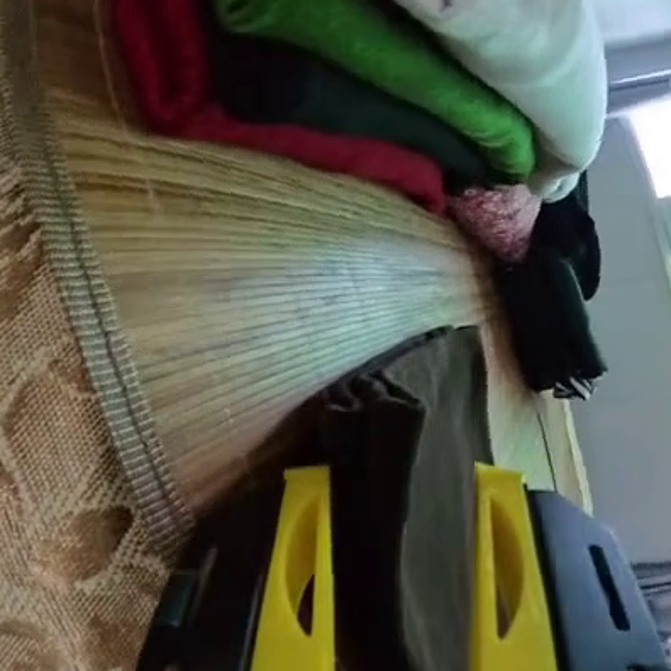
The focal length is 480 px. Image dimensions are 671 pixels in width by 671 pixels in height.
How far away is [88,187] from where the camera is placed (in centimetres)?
16.0

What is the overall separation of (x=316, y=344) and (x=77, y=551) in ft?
0.519

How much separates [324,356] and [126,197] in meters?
0.131

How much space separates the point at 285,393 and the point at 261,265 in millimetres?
65

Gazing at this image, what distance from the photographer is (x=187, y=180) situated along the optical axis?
21.0 cm

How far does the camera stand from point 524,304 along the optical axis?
2.804ft

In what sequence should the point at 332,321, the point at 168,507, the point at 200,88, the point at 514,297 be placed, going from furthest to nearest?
the point at 514,297
the point at 332,321
the point at 200,88
the point at 168,507

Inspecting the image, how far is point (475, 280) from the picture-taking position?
716 mm

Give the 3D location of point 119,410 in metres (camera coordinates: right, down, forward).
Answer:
(-0.067, 0.020, 0.141)

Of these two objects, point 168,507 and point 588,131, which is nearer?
point 168,507

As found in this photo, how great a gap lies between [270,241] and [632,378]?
8.631 ft

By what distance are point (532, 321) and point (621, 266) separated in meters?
1.888

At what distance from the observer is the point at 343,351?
0.933 feet

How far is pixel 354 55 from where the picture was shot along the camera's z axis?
0.566 feet

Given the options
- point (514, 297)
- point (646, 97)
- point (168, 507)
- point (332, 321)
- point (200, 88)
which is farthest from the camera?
point (646, 97)

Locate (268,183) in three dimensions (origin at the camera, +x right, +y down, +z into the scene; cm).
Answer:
(-3.8, -8.7, 27.4)

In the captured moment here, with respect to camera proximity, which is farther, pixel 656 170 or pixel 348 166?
pixel 656 170

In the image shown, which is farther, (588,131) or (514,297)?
(514,297)

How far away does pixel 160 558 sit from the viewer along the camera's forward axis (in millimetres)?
138

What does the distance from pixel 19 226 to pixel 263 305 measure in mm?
113

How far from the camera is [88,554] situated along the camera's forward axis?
0.444ft

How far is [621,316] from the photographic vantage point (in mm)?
2322

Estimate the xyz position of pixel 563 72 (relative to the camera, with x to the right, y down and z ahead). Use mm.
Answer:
(100, -132, 201)
